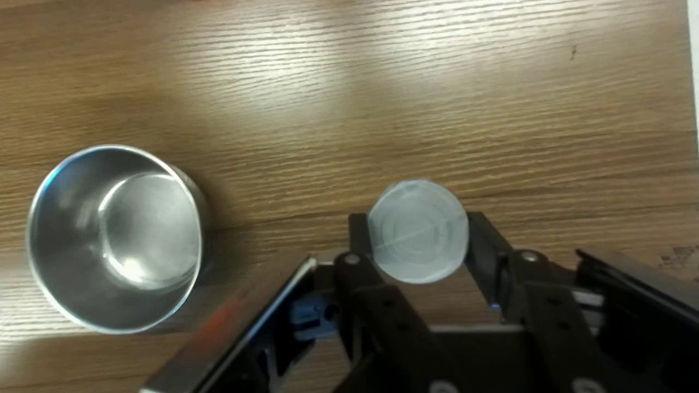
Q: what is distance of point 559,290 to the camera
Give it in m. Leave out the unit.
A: 0.101
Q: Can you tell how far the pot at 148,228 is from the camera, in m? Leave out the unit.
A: 0.303
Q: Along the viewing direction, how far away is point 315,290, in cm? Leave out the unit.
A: 11.8
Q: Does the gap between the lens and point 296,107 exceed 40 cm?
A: Nope.
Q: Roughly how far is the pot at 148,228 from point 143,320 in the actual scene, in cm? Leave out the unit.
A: 7.1
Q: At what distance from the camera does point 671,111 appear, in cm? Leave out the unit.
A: 26.5
